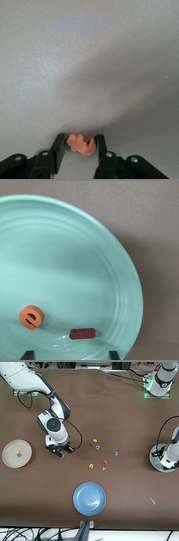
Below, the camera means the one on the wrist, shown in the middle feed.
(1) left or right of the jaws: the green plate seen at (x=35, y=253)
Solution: left
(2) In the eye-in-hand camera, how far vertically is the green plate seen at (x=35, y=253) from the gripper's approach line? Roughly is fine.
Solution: Looks like 10 centimeters up.
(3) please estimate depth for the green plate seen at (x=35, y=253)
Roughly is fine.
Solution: The green plate seen at (x=35, y=253) sits about 17 centimeters away.
